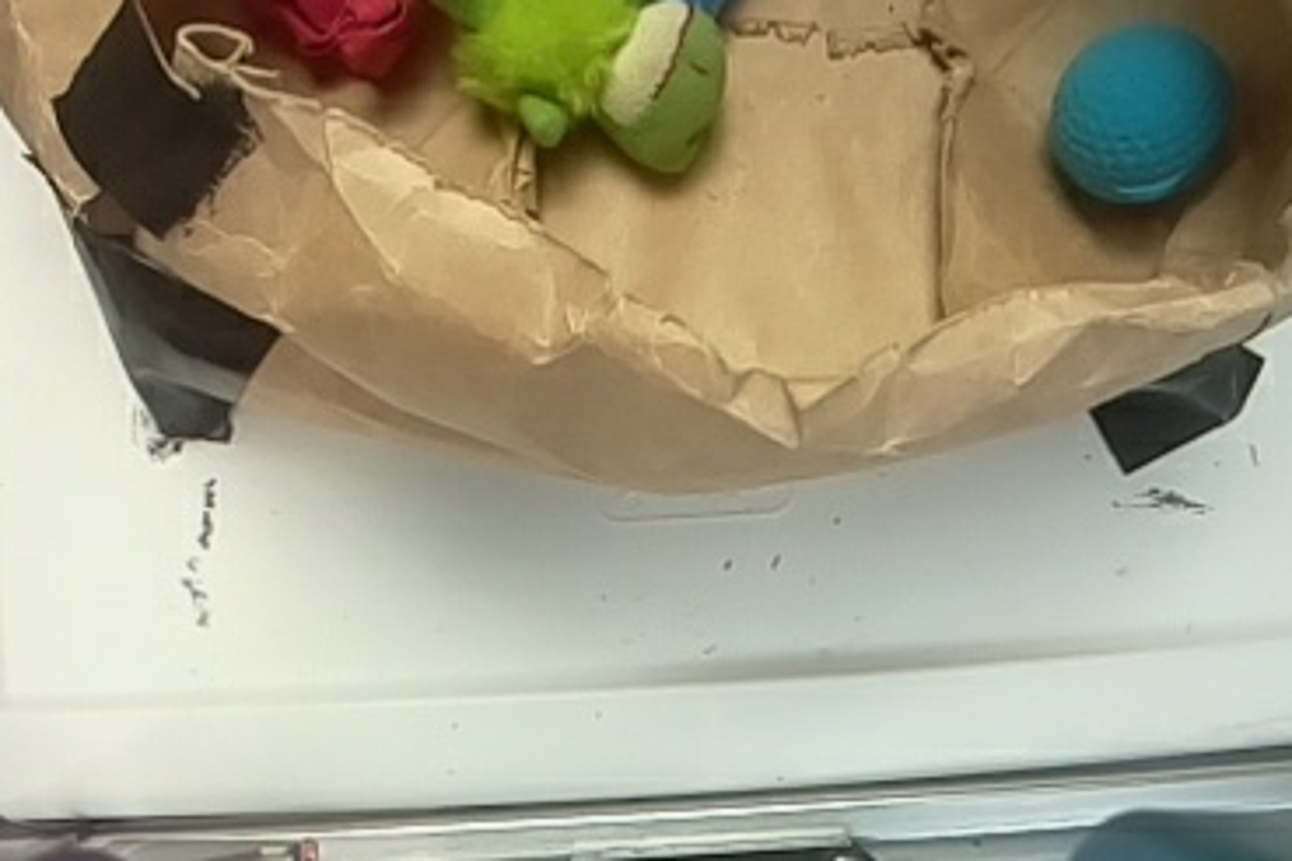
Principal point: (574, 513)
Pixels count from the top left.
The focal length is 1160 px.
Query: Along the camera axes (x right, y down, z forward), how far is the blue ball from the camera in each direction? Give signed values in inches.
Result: [5.0, -3.4, 9.9]
